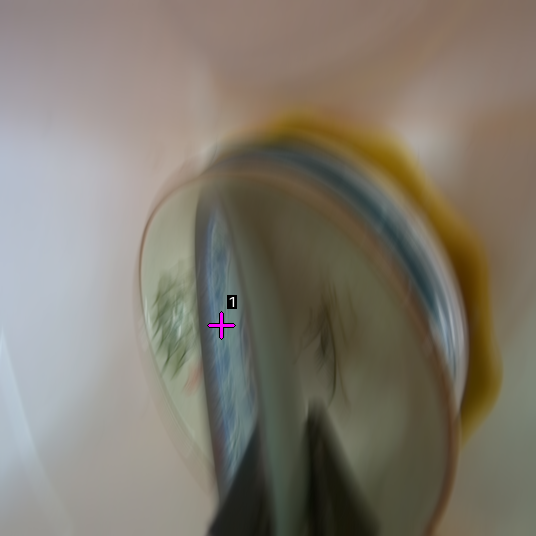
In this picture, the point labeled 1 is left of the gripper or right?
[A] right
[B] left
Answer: B
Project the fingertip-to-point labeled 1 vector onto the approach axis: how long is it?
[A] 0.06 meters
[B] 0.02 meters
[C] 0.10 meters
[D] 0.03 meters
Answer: A
